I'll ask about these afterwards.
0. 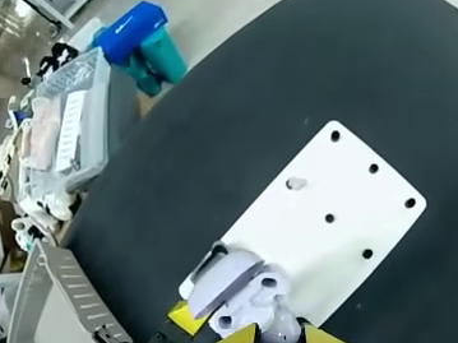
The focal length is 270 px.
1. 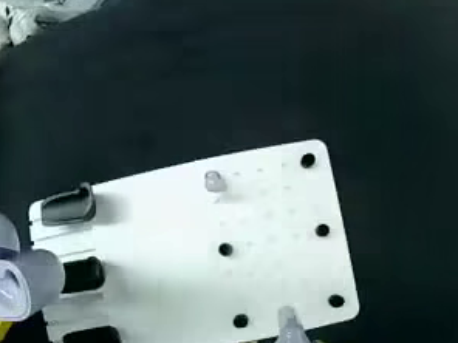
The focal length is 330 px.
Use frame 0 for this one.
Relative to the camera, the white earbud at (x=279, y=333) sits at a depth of 9.6 cm.
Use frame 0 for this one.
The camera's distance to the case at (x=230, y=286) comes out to 12.1 cm.
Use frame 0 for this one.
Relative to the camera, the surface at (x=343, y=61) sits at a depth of 34.2 cm.
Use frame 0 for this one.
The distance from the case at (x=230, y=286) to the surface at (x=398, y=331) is 26.5 cm.
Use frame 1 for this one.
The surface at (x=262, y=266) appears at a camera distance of 25.5 cm.
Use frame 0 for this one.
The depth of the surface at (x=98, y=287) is 38.4 cm.
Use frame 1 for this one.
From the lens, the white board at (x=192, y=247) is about 26.5 cm away.
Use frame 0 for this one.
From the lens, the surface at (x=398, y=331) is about 23.1 cm away.
